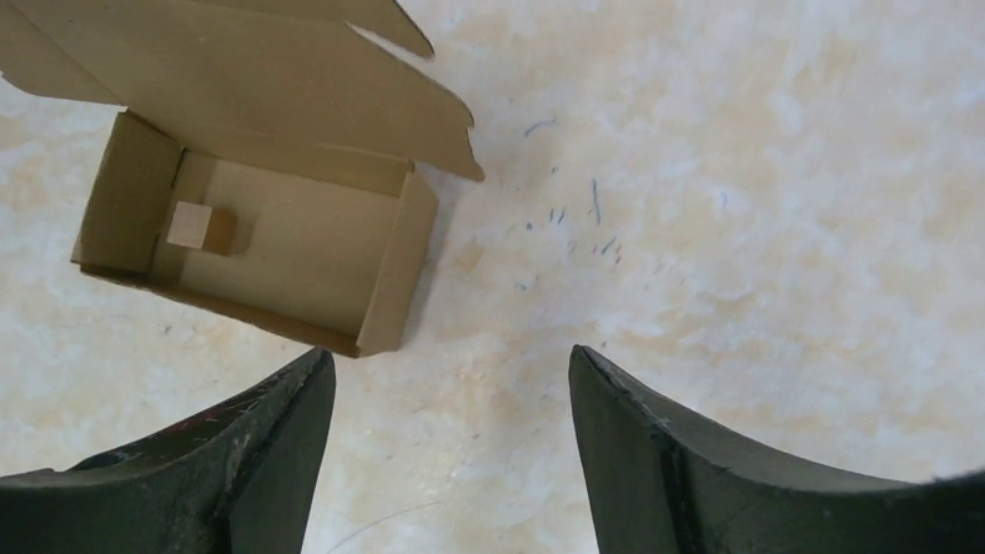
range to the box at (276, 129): 26.7 centimeters
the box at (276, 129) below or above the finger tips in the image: above
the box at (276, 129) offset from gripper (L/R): 9.0 centimeters left
